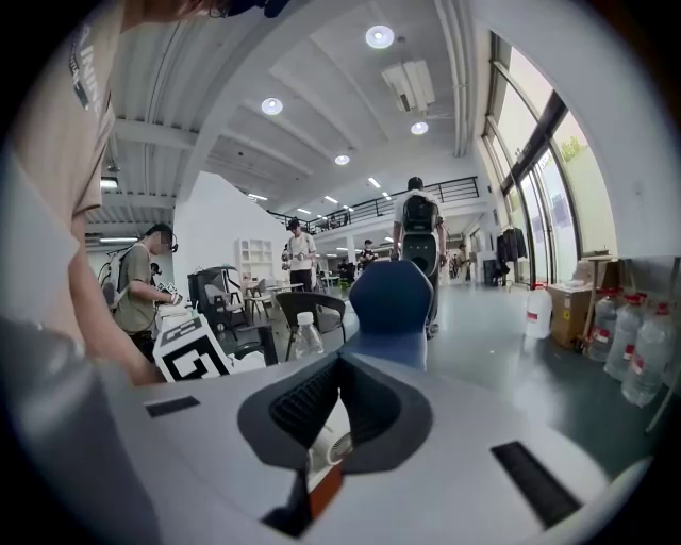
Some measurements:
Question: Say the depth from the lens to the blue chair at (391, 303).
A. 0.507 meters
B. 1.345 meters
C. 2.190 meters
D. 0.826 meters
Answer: D

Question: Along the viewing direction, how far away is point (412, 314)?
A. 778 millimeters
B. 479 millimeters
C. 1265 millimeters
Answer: A

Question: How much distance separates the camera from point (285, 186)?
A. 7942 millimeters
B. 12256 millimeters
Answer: A

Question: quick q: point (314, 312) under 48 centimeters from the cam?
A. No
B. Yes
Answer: A

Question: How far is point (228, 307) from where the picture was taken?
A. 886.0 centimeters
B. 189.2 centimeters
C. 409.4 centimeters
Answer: B

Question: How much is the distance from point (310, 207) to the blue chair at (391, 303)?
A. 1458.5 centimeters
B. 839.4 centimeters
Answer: B

